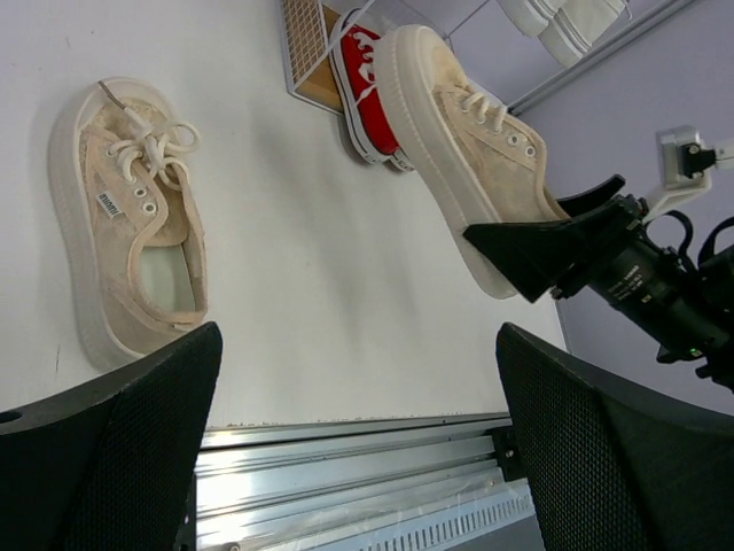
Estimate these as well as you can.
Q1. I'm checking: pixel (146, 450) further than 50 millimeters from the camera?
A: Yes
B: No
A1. A

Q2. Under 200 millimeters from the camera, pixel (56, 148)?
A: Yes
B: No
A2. B

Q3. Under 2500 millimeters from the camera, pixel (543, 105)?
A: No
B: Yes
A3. B

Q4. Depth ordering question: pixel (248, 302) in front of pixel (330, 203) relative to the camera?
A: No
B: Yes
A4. B

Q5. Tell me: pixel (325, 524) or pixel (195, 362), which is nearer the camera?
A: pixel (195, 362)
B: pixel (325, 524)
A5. A

